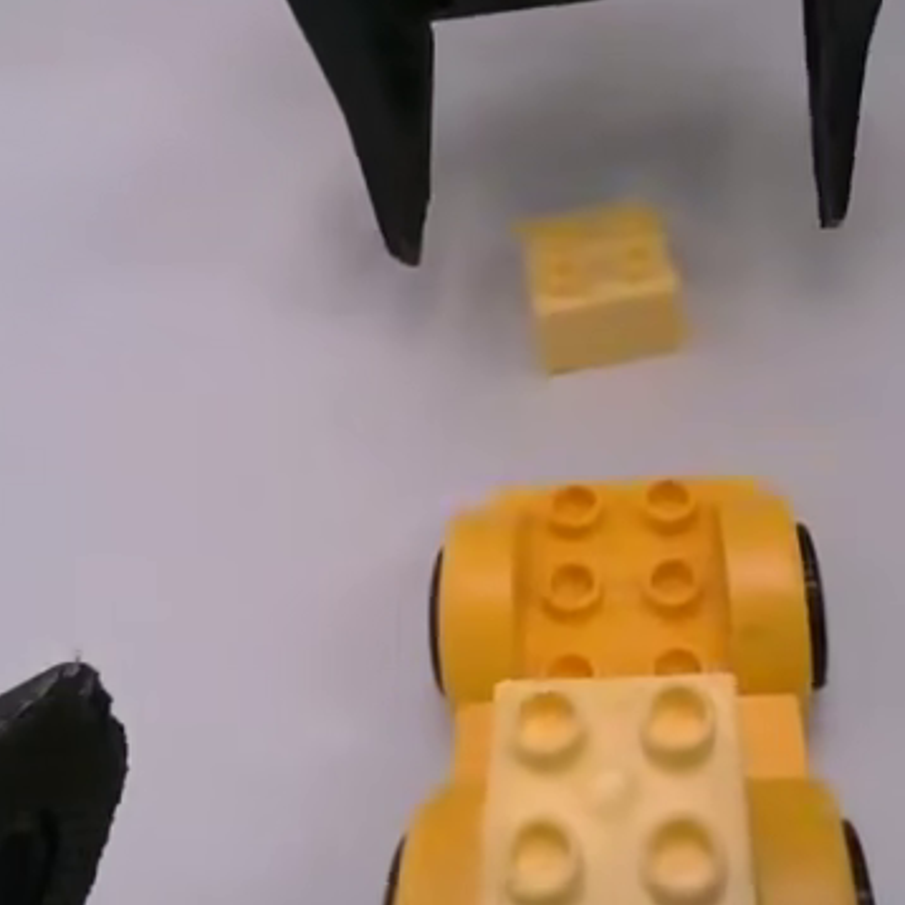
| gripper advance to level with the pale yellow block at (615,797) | 13 millimetres |
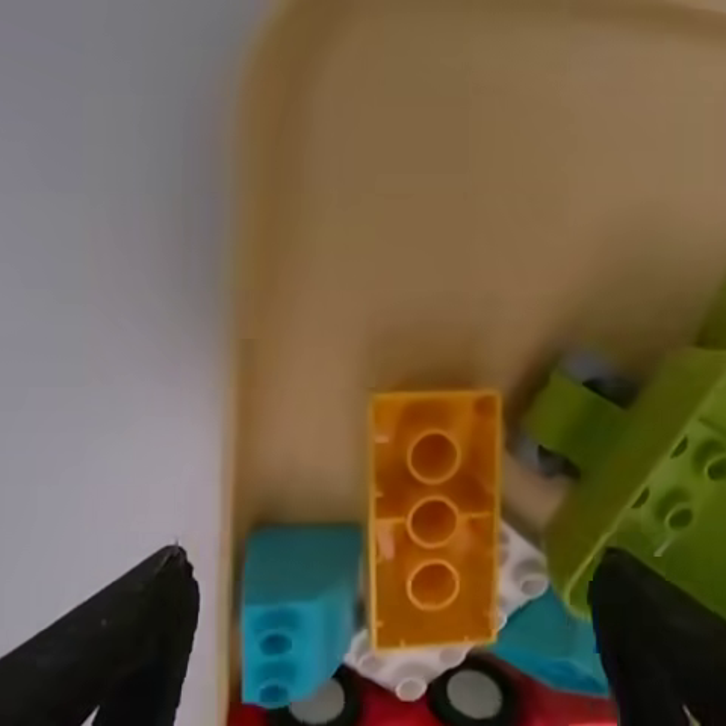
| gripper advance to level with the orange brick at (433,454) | 53 millimetres |
